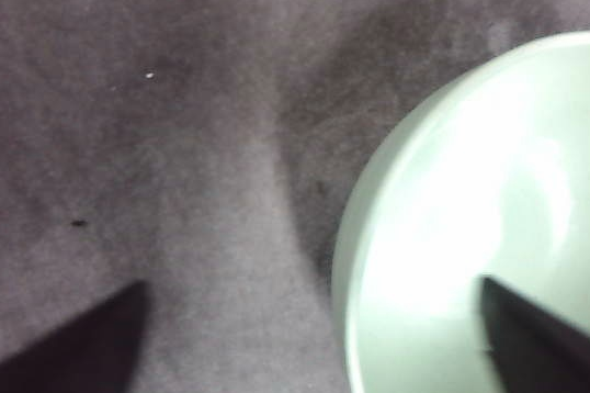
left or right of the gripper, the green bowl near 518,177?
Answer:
right
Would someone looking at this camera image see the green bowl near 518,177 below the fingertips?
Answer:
no
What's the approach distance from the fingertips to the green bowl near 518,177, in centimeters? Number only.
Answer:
5.9
